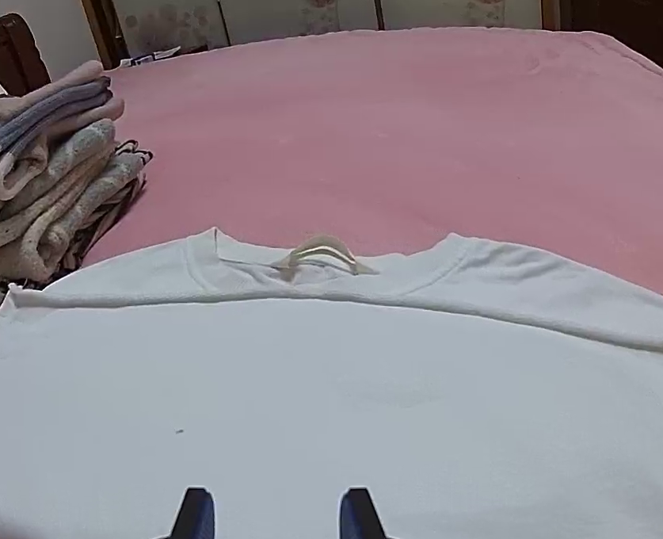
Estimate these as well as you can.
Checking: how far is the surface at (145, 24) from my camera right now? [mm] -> That's 2087 millimetres.
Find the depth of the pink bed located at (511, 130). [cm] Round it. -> Approximately 49 centimetres.
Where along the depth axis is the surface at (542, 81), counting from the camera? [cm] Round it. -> Close to 69 centimetres.
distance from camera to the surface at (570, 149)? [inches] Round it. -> It's about 17 inches away.
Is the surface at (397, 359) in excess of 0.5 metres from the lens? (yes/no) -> No.
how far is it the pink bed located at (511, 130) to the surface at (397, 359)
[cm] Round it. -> Roughly 37 centimetres.
